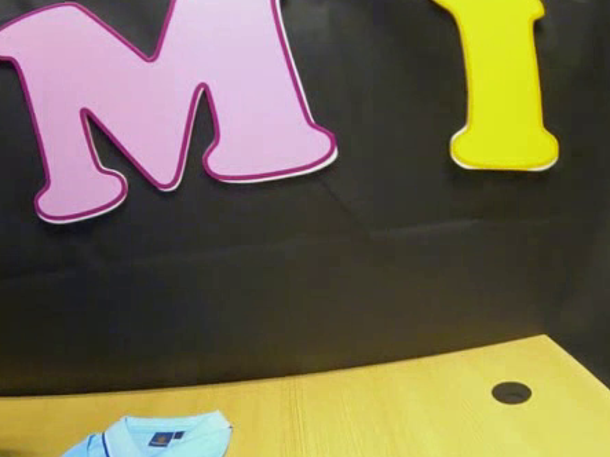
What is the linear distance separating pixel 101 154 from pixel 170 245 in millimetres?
156

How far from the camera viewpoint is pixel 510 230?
57.6cm

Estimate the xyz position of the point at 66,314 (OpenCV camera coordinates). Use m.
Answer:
(-0.333, 0.132, 0.545)

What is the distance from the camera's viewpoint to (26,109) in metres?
0.46

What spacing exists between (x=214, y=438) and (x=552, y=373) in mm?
464

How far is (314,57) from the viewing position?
19.23 inches

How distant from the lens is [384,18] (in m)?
0.48

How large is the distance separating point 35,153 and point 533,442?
691 millimetres

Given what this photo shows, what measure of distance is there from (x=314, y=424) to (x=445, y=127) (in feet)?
1.45

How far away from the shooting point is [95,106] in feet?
1.54

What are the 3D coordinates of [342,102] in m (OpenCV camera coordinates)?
(0.051, -0.169, 0.507)

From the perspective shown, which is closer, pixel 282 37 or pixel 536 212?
pixel 282 37

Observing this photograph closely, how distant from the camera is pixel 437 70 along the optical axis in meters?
0.50

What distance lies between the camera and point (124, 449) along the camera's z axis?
0.47 m

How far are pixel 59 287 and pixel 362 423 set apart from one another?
0.45 meters

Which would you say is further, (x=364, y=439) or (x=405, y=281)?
(x=405, y=281)

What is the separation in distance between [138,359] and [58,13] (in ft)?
1.85

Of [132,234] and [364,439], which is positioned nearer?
[364,439]

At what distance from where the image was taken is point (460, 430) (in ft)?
1.40

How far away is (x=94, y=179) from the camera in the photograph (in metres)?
0.49

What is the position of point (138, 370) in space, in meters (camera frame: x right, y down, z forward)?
(-0.244, 0.240, 0.591)
